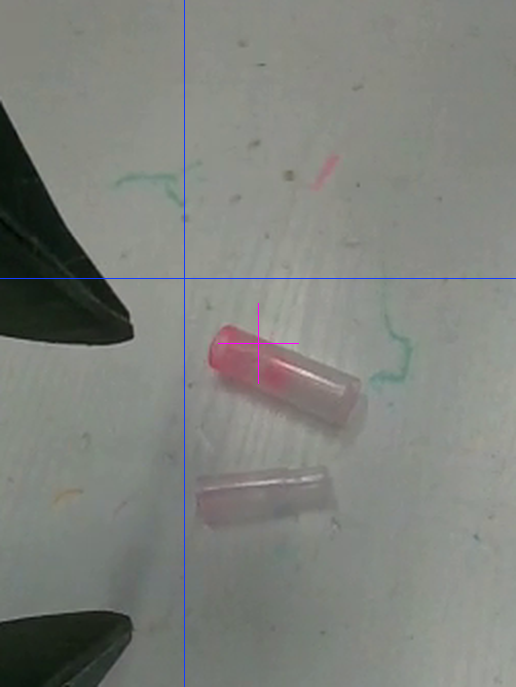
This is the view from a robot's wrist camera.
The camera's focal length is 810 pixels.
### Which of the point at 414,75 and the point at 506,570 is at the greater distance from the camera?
The point at 414,75.

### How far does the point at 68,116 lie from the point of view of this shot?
Approximately 0.265 m.

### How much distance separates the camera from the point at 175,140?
Approximately 0.252 m.

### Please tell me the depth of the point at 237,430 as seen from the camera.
Approximately 0.211 m.

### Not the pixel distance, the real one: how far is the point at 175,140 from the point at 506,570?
Approximately 0.155 m.

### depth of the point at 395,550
Approximately 0.190 m.

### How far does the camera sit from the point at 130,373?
Approximately 0.224 m.

